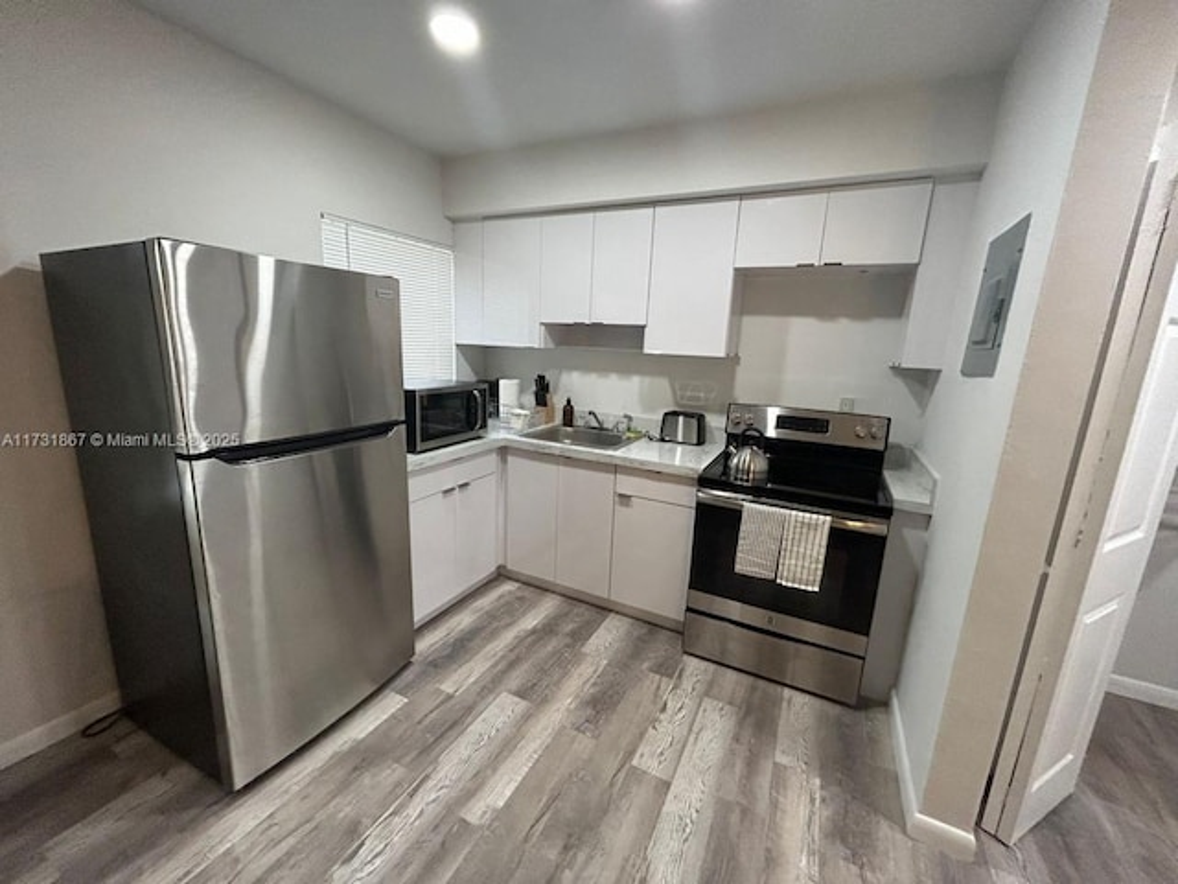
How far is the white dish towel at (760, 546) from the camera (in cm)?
197.9
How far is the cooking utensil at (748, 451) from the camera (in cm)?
207.9
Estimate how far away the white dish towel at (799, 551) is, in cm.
190.9
